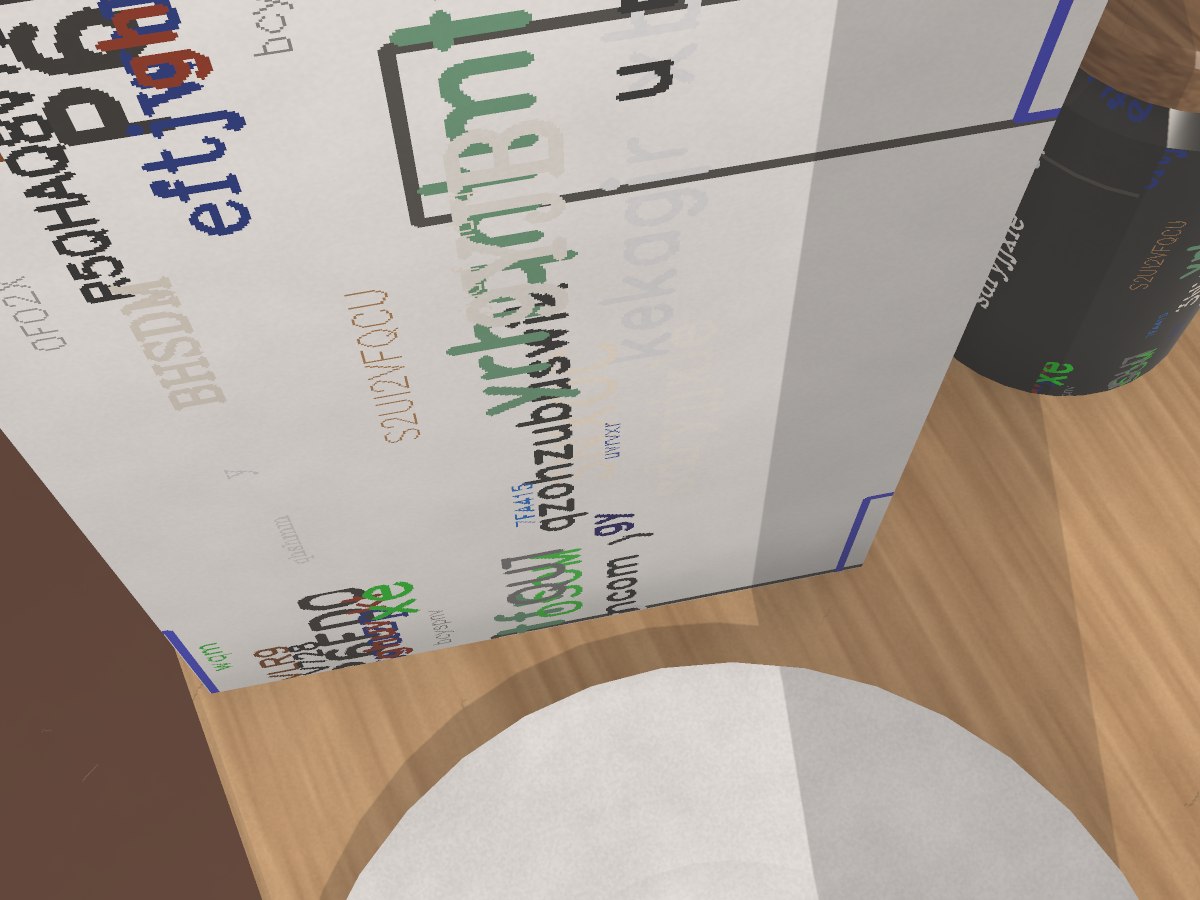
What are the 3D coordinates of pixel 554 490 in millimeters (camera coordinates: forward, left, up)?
(273, 8, -7)

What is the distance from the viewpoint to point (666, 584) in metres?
0.330

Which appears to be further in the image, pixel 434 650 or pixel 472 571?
pixel 434 650

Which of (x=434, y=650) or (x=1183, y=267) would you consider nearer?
(x=1183, y=267)

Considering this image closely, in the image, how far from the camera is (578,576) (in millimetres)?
315

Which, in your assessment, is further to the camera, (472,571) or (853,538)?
(853,538)

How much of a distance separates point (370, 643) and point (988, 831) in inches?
5.35

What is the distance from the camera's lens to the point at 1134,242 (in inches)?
11.88

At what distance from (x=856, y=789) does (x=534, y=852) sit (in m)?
0.068

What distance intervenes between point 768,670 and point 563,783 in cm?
4.9

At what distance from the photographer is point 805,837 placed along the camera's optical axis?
12.32 inches

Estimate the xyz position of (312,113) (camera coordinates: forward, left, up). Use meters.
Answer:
(0.169, 0.033, 0.038)

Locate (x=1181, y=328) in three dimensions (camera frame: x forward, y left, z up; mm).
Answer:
(348, -136, 28)

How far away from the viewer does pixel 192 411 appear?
0.222 meters

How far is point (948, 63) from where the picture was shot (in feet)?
0.605

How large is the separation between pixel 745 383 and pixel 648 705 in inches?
3.60

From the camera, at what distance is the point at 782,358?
245 millimetres

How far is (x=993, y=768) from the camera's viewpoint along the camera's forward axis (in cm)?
30.7

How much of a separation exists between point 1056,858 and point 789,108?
7.20 inches

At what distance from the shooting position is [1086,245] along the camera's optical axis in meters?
0.306
